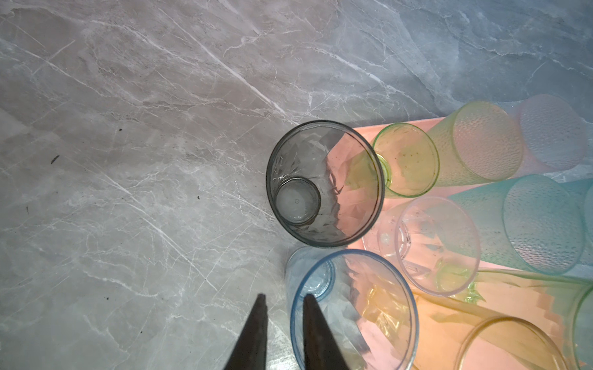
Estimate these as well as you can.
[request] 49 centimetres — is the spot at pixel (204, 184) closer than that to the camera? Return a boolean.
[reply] True
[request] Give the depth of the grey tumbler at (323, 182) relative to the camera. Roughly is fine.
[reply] 30 centimetres.
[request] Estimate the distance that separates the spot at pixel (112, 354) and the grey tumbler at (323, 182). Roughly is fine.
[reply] 30 centimetres.
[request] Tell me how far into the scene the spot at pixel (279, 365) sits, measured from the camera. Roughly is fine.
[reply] 26 centimetres.
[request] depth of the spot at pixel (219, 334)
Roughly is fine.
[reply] 25 centimetres.
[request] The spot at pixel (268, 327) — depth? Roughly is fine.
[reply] 26 centimetres.
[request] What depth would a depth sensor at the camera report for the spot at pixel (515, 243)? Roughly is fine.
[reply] 19 centimetres.
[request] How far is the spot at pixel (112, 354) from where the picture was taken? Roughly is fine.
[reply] 23 centimetres.
